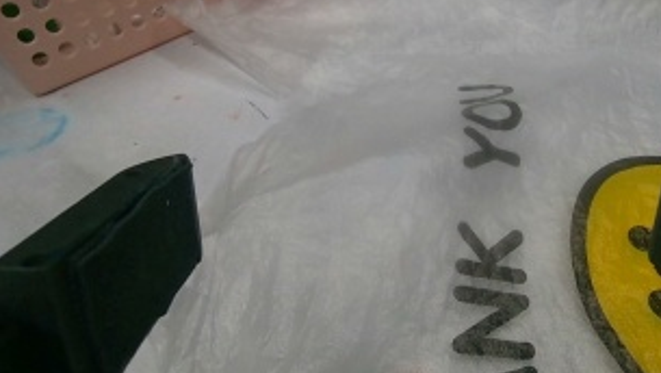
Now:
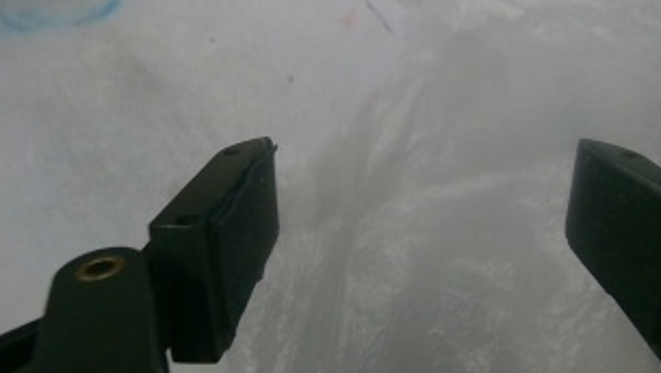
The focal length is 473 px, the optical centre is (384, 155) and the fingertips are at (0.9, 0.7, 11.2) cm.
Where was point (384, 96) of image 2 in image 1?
[247, 148]
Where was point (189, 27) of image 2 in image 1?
[118, 138]
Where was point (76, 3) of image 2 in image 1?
[29, 135]
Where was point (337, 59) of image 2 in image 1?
[227, 141]
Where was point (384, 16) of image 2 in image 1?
[262, 108]
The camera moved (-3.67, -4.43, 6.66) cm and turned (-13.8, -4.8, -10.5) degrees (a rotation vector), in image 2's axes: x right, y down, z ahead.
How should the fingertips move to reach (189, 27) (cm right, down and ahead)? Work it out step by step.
In image 1: (118, 138)
Lens distortion: small
Without the rotation = (118, 138) rotated by (13.8, 4.8, 10.5) degrees = (174, -22)
Disparity in y = -22 − 27 = -49 px
Pixels from centre = -22 − 155 = -177 px
Depth = (focal length × move down − pixels from centre × move ahead) / disparity = (473 × (-4.43) − (-177) × 6.66) / (-49) = (-2095.39 − (-1178.82)) / (-49) = -916.57 / (-49) = 18.7 cm
Right of the camera = (x − centre x) × depth / focal length = (189 − 384) × 18.7 / 473 = -7.7 cm
Down from the camera = (y − centre y) × depth / focal length = (27 − 155) × 18.7 / 473 = -5.1 cm
Offset = (right, down, depth) − fingertips = (-7.7, -5.1, 18.7) − (0.9, 0.7, 11.2) = (-8.6, -5.8, 7.5) cm
Between the fingers? no
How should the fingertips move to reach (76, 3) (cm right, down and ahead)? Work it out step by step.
In image 1: (29, 135)
Lens distortion: small
Without the rotation = (29, 135) rotated by (13.8, 4.8, 10.5) degrees = (90, -40)
Disparity in y = -40 − 3 = -43 px
Pixels from centre = -40 − 155 = -195 px
Depth = (focal length × move down − pixels from centre × move ahead) / disparity = (473 × (-4.43) − (-195) × 6.66) / (-43) = (-2095.39 − (-1298.7)) / (-43) = -796.69 / (-43) = 18.5 cm
Right of the camera ≈ -12.2 cm
Down from the camera ≈ -6.1 cm
Offset = (right, down, depth) − fingertips = (-12.2, -6.1, 18.5) − (0.9, 0.7, 11.2) = (-13.1, -6.8, 7.3) cm
Between the fingers? no
